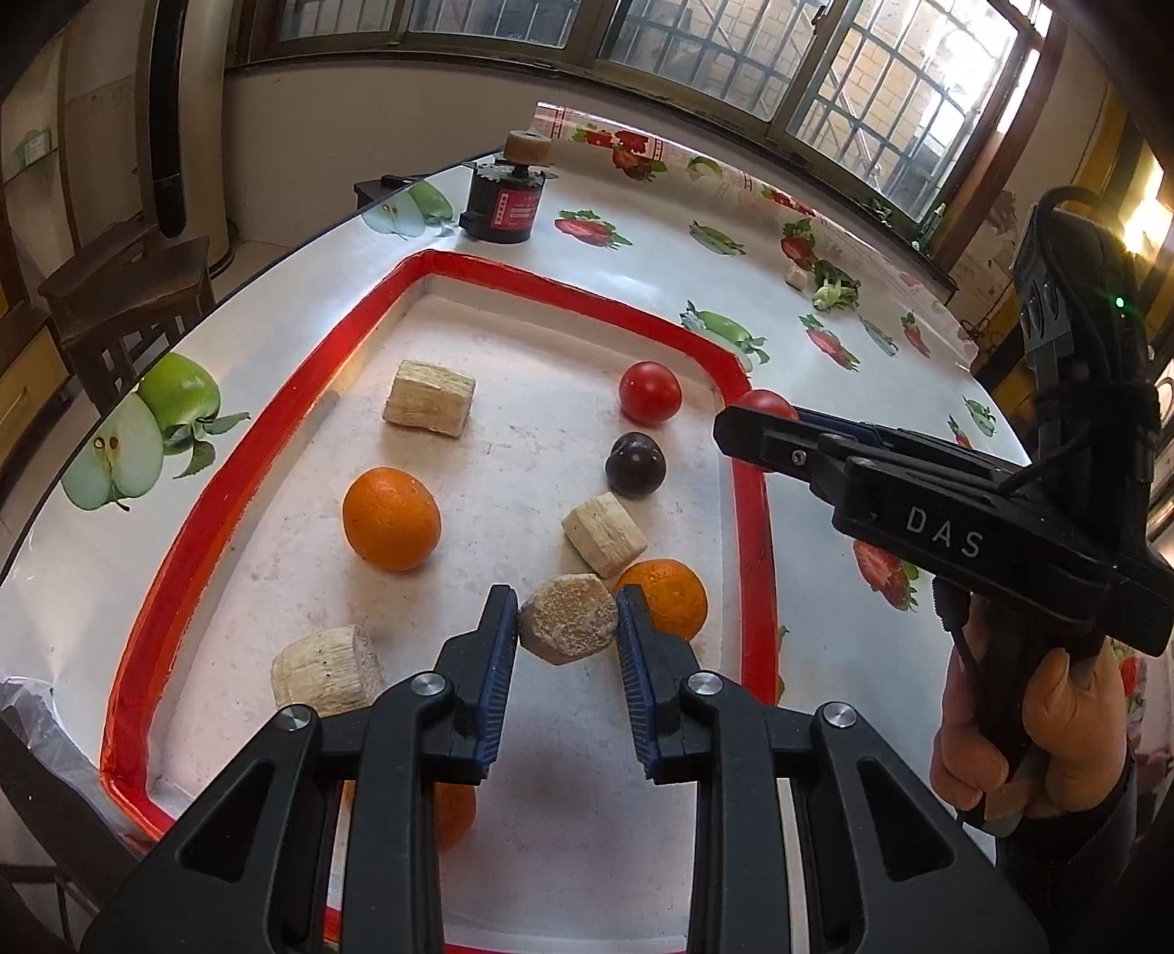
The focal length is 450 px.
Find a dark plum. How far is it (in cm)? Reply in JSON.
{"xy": [635, 464], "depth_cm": 18.8}
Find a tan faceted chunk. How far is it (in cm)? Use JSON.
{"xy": [569, 621], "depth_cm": 11.5}
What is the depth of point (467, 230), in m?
0.311
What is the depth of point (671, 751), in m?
0.064
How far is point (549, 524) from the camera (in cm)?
18.2
